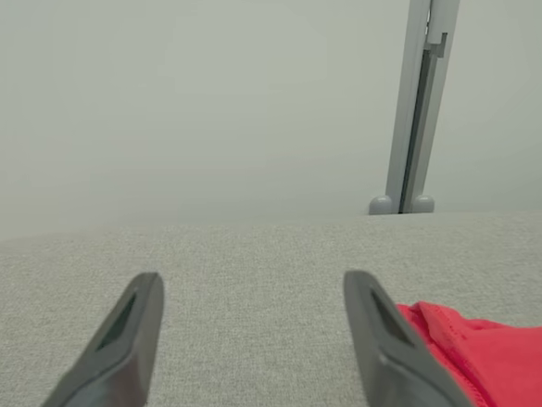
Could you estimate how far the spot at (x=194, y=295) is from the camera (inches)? 14.0
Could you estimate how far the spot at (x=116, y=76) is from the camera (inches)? 28.4
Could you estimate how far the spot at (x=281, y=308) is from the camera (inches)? 13.2
